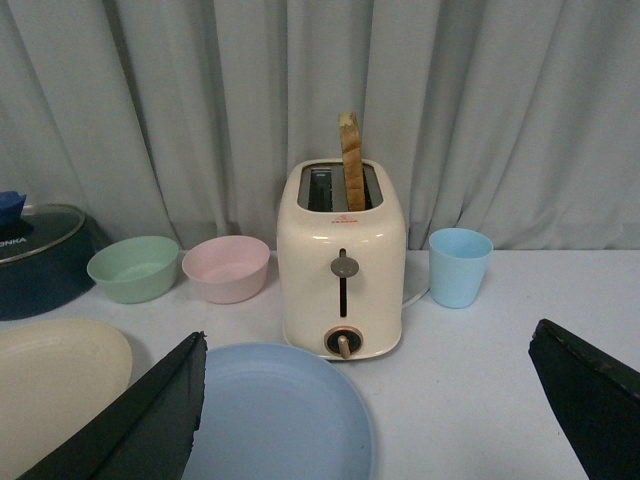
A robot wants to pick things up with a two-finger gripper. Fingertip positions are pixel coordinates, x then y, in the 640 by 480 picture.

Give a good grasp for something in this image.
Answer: [[178, 282], [205, 278]]

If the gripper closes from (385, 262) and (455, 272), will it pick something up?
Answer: No

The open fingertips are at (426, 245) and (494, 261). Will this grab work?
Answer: Yes

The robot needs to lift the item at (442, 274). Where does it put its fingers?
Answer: [[420, 253], [494, 267]]

